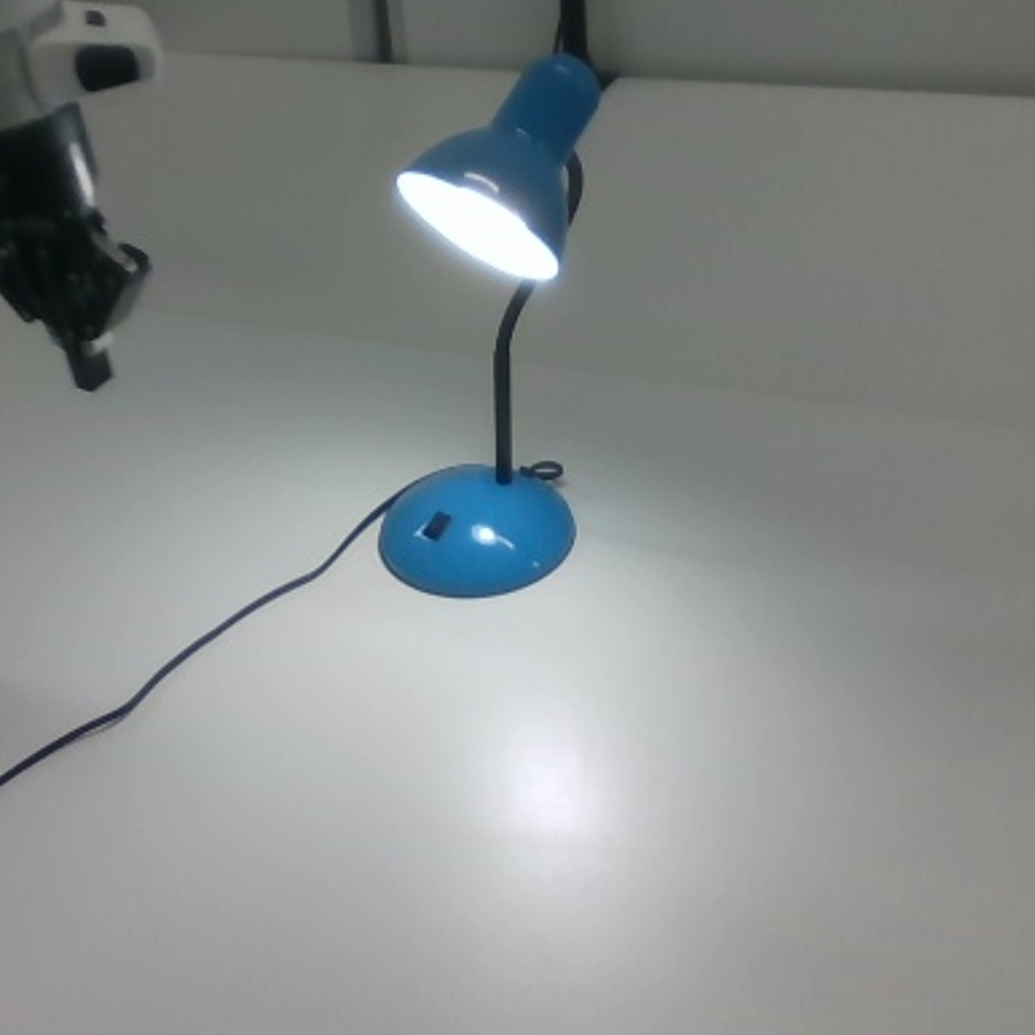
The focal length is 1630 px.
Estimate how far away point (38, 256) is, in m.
0.898
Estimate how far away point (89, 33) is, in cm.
83.2
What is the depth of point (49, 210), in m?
0.871
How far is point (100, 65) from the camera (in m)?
0.839
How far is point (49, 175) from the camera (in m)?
0.862
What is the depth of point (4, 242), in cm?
91.0
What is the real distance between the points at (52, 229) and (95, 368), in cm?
9.5
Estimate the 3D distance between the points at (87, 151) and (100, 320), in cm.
9.4
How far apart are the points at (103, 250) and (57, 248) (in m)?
0.029
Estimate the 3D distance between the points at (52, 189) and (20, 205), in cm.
1.9
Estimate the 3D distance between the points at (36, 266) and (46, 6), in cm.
15.5
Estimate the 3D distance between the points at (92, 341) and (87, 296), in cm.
2.9
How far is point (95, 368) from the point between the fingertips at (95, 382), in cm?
2.2
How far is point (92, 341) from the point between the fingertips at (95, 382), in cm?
3.5
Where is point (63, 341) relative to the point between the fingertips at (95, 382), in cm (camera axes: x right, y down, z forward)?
-1.5, -2.3, -2.4
